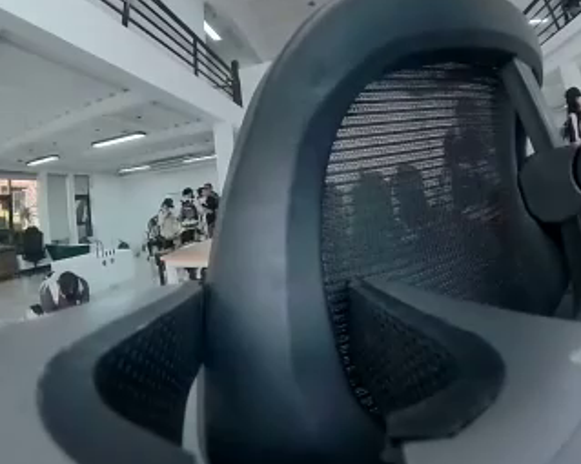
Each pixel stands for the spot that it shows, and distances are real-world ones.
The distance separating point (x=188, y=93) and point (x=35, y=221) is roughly 606 cm.
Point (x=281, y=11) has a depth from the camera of 594 cm.
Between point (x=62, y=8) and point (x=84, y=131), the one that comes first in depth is point (x=62, y=8).
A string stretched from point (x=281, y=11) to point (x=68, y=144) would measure 634 cm.
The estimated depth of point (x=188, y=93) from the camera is 290 cm.
